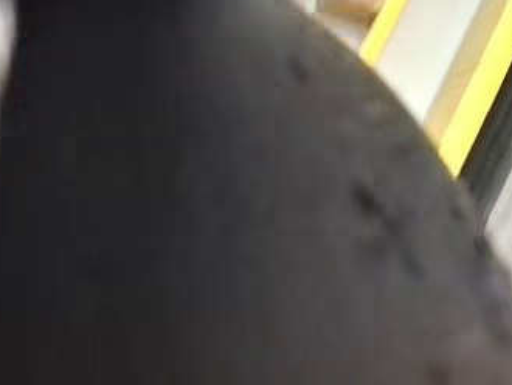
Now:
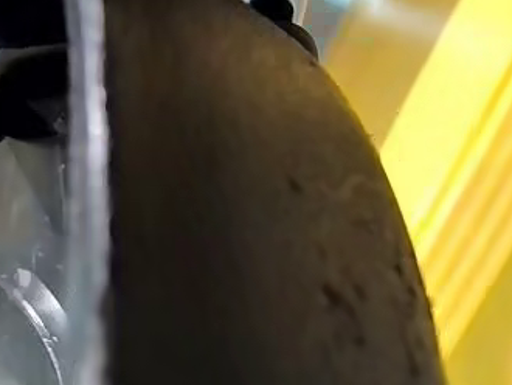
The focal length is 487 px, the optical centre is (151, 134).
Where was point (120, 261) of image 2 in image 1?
on the gripper
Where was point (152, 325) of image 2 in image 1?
on the gripper
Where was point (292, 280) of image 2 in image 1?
on the gripper
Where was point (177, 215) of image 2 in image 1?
on the gripper
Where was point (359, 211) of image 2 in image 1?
on the gripper
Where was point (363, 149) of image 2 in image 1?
on the gripper
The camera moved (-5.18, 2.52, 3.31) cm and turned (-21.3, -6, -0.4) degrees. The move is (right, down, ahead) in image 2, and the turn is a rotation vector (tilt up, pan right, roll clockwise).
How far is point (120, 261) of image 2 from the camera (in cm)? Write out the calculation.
Same point in image 1: it moves with the camera, so can't triangulate
Depth ~ 4.2 cm
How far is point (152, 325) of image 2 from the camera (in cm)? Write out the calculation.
Same point in image 1: it moves with the camera, so can't triangulate
Depth ~ 4.1 cm
